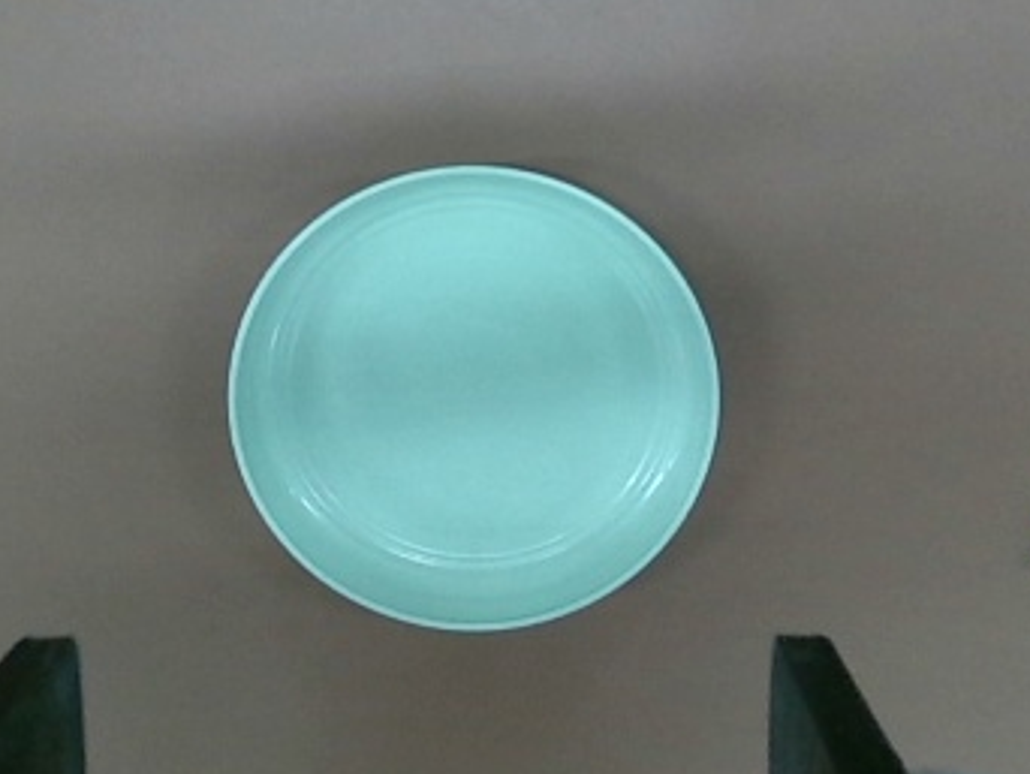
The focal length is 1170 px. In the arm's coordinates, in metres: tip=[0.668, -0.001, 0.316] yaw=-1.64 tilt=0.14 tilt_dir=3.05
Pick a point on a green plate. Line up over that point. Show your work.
Green plate: pixel (477, 390)
Going straight down, the gripper lands at: (479, 199)
Gap right in the picture ≈ -0.002 m
Gap up in the picture ≈ -0.082 m
Picture right, in the arm's axes = (cos(yaw), sin(yaw)) = (cos(-1.64), sin(-1.64)) = (-0.069, -0.998)
Picture up, in the arm's axes = (-sin(yaw), cos(yaw)) = (0.998, -0.069)
Move = gap right × picture right + gap up × picture up = -0.002 × (-0.069, -0.998) + (-0.082) × (0.998, -0.069) = (-0.082, 0.008) m
New position = tip + move = (0.668, -0.001) + (-0.082, 0.008) = (0.586, 0.007) m
Distance to move = √((-0.082)² + 0.008²) = 0.082 m
Lined up before the move (within 0.02 m)? 0.082 ≥ 0.02, so no
